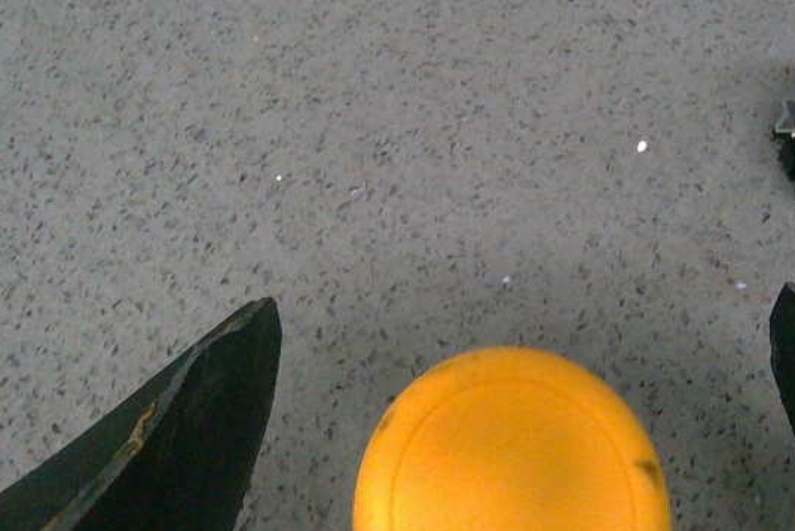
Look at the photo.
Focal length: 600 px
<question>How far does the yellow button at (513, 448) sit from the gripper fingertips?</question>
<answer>3.1 cm</answer>
